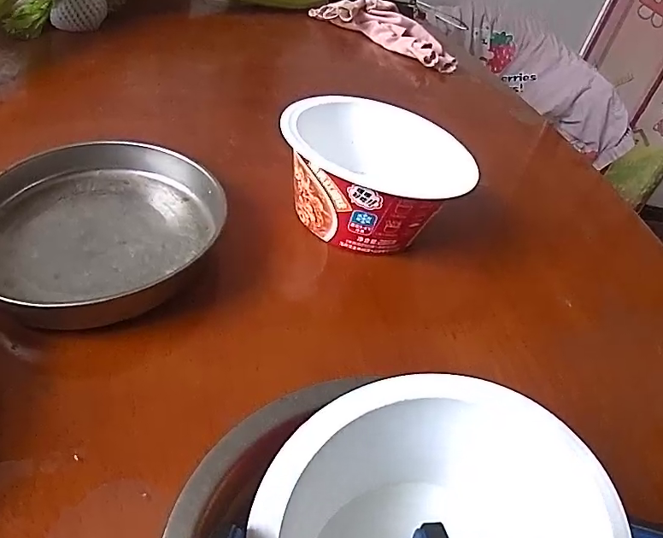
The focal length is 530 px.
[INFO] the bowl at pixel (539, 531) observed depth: 134mm
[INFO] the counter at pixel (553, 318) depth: 292mm
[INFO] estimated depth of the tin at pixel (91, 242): 248mm
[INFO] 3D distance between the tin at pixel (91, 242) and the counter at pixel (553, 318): 259mm
